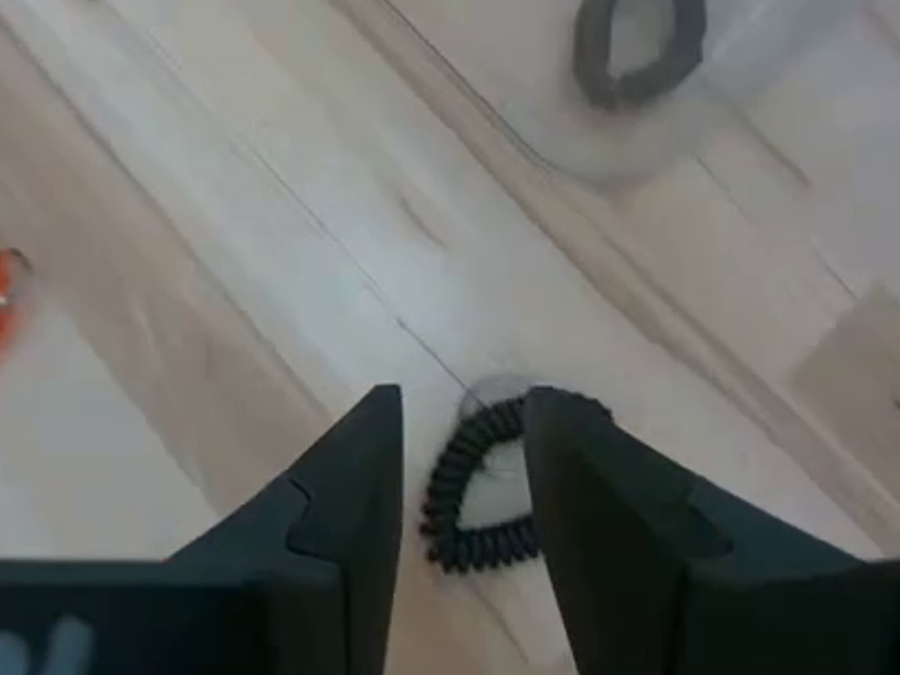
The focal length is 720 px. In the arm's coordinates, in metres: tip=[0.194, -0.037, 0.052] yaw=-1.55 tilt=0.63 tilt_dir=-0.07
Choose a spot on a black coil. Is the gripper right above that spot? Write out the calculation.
Black coil: pixel (485, 487)
Going straight down, the gripper lands at: (422, 438)
Offset right in the image ≈ 0.015 m
Offset up in the image ≈ -0.011 m
Image right, in the arm's axes = (cos(yaw), sin(yaw)) = (cos(-1.55), sin(-1.55)) = (0.021, -1.000)
Image up, in the arm's axes = (-sin(yaw), cos(yaw)) = (1.000, 0.021)
Move = offset right × image right + offset up × image up = 0.015 × (0.021, -1.000) + (-0.011) × (1.000, 0.021) = (-0.011, -0.015) m
New position = tip + move = (0.194, -0.037) + (-0.011, -0.015) = (0.183, -0.052) m
Length of the move = √((-0.011)² + (-0.015)²) = 0.019 m
Lined up (within 0.02 m)? 0.019 < 0.02, so yes
